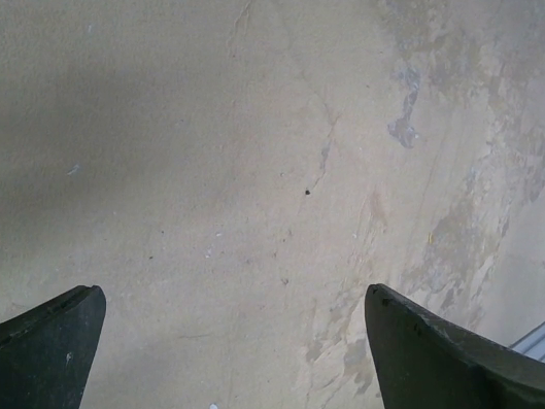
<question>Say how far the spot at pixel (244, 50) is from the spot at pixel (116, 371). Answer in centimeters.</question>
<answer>~17.3 cm</answer>
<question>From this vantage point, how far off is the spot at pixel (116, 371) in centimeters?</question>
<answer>~20.7 cm</answer>
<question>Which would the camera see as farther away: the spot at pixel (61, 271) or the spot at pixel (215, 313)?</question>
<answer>the spot at pixel (215, 313)</answer>
